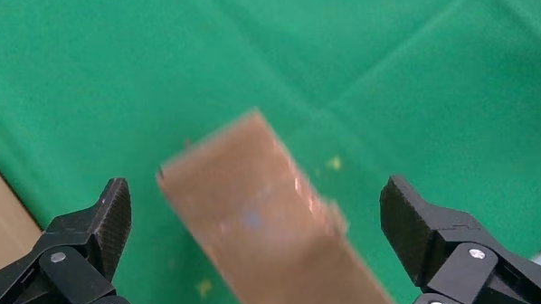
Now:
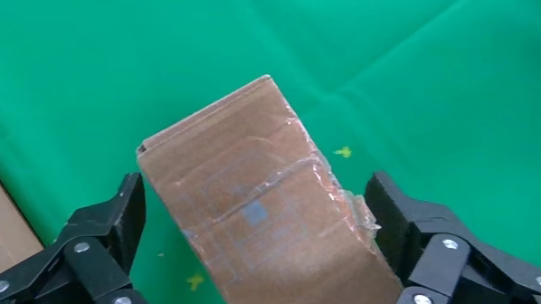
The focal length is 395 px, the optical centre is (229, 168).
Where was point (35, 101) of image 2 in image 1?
[52, 131]
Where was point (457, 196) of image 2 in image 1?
[442, 199]
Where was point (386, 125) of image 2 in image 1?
[372, 136]
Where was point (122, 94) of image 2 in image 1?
[129, 120]
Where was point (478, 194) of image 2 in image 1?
[462, 195]
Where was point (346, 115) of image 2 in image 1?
[334, 129]
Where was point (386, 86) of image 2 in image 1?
[370, 100]
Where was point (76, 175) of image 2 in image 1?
[91, 196]
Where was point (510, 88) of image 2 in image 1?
[487, 96]
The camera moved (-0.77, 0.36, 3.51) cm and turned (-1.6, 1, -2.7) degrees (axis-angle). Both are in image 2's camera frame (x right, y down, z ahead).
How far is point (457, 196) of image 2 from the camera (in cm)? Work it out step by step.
Same point in image 1: (442, 199)
Lens distortion: small
Corrected for the turn = (442, 199) rotated by (1.6, -1, 2.7) degrees = (431, 197)
Parallax in x = 431 - 457 = -26 px
Pixels from centre = 431 - 229 = 202 px
Depth = (focal length × move right - pixels from centre × move ahead) / parallax = (395 × (-0.77) - 202 × 3.51) / (-26) = (-304.15 - 709.02) / (-26) = -1013.17 / (-26) = 39.0 cm
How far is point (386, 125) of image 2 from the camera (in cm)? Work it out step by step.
Same point in image 1: (372, 136)
Lens distortion: small
Corrected for the turn = (372, 136) rotated by (1.6, -1, 2.7) degrees = (366, 132)
Parallax in x = 366 - 386 = -20 px
Pixels from centre = 366 - 229 = 137 px
Depth = (focal length × move right - pixels from centre × move ahead) / parallax = (395 × (-0.77) - 137 × 3.51) / (-20) = (-304.15 - 480.87) / (-20) = -785.02 / (-20) = 39.3 cm
